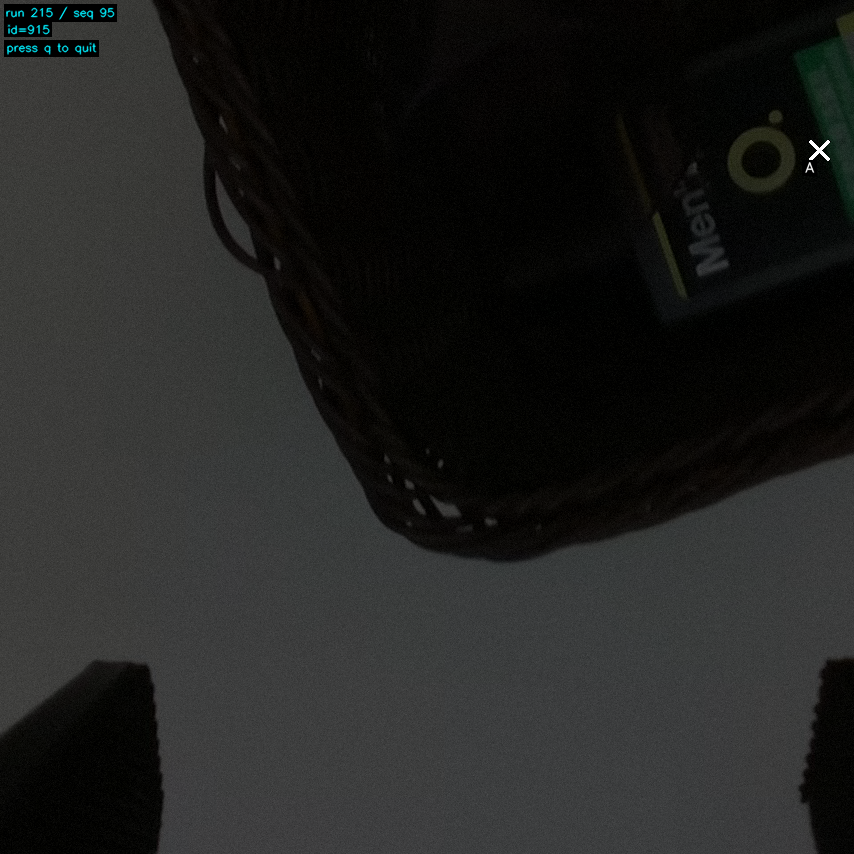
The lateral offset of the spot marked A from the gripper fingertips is 4 inches to the right.
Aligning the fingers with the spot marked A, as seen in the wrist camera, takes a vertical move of 2 inches up.
